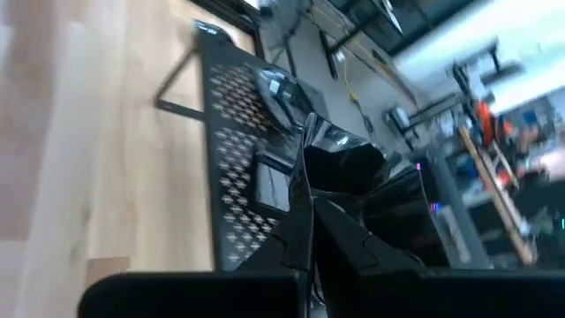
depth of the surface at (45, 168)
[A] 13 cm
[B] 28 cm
[B] 28 cm
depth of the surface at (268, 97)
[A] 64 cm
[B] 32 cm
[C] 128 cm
[B] 32 cm
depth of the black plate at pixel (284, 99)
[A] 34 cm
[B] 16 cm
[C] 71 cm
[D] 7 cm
[A] 34 cm
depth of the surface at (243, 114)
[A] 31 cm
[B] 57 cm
[A] 31 cm
